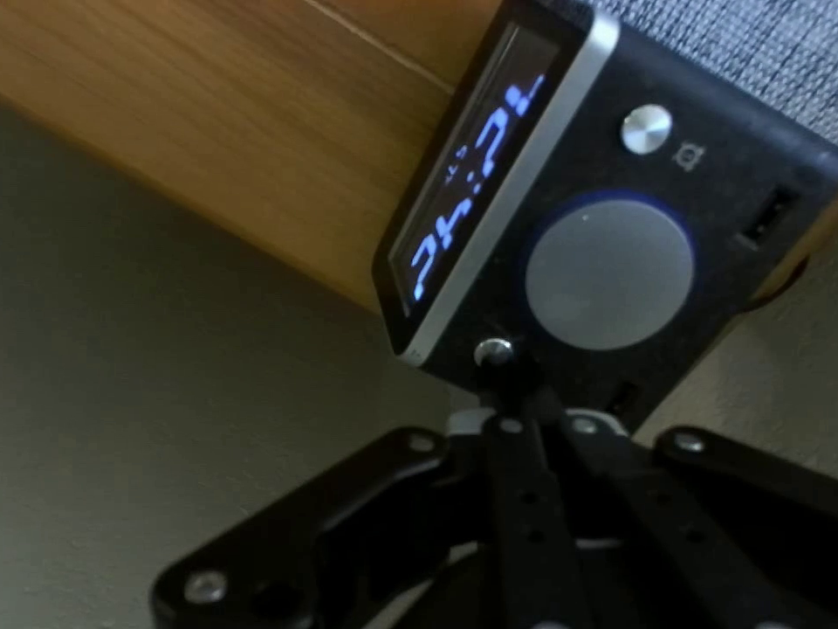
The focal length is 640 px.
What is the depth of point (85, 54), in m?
0.203
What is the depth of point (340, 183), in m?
0.218
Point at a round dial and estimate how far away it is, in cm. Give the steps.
Pixel: (609, 289)
Edges: (526, 295), (692, 254)
Size in the image = √((692 − 526)² + (295 − 254)²) = 171 px
True size ≈ 3.9 cm
Distance = focal length × true size / size in the image = 640 × 3.9 / 171 = 14.6 cm
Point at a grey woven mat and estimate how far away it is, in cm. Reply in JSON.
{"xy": [803, 62], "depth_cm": 19.0}
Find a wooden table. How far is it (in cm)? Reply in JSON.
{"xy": [254, 167], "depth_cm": 21.7}
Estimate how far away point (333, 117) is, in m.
0.208
